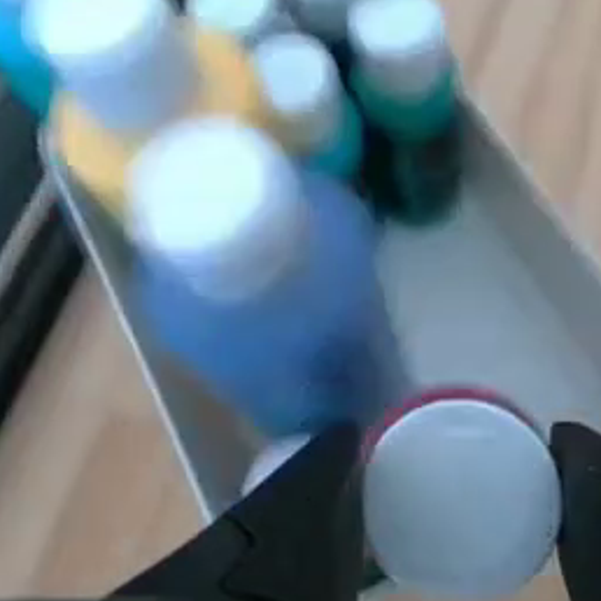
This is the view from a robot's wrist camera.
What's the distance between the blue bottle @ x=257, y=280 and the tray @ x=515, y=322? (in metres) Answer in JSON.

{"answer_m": 0.168}

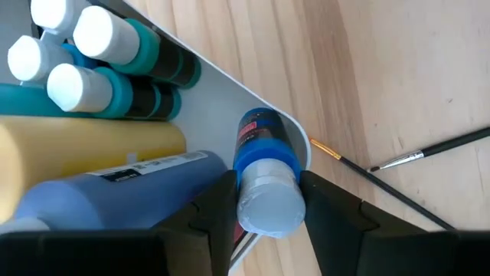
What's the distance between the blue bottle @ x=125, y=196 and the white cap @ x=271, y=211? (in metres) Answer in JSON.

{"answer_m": 0.065}

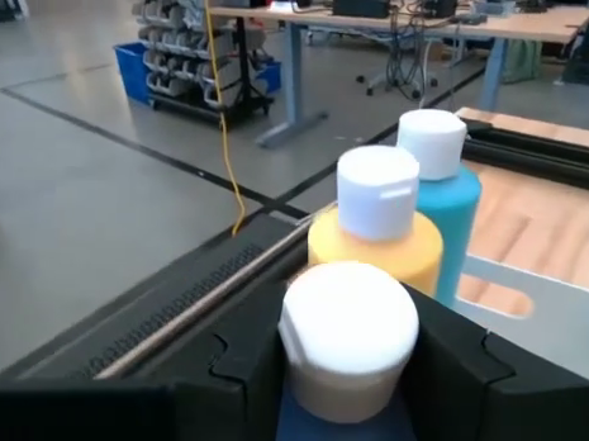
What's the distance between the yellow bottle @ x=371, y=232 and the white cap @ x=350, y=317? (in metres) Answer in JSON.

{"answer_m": 0.057}

